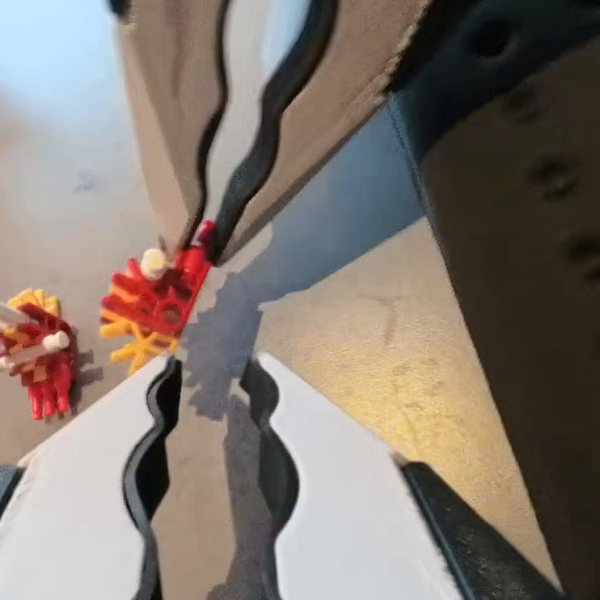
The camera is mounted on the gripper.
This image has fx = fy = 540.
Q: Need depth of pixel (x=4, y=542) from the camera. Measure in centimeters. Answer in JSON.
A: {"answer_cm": 6.7}
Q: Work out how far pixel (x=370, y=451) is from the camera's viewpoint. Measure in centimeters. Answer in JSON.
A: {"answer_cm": 9.7}
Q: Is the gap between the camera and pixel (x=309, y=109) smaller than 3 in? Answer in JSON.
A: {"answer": false}
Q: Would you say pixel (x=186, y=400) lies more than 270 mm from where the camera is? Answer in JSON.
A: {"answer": false}
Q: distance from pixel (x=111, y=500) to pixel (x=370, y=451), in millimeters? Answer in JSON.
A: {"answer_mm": 46}
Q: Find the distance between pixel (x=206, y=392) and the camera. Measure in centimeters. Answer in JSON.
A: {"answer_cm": 17.6}
